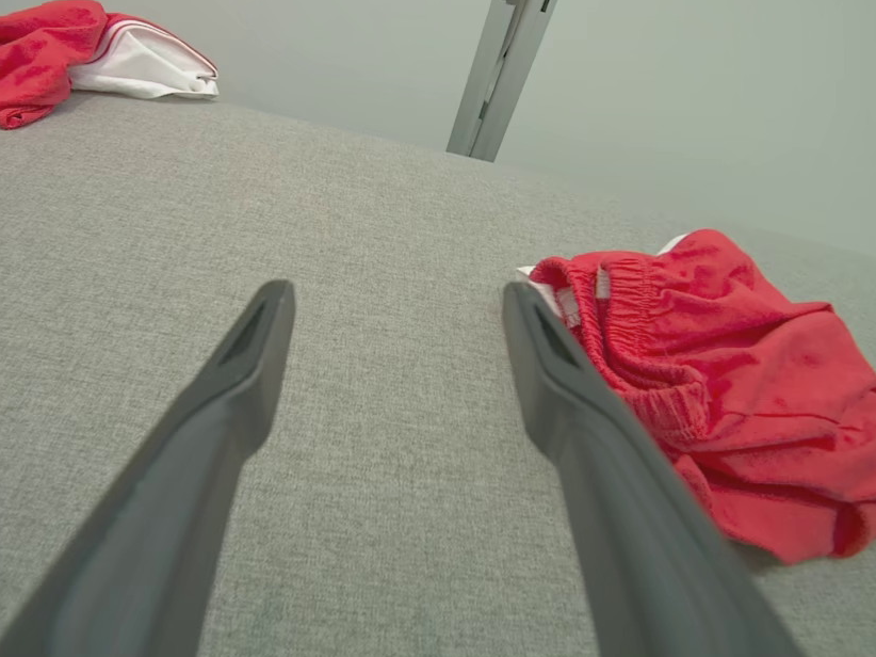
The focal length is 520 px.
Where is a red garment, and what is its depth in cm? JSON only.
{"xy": [740, 373], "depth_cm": 19.1}
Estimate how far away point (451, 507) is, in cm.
18.8
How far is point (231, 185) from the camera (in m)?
0.319
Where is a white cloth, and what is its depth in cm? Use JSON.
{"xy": [148, 66], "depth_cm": 41.1}
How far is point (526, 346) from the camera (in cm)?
8.8
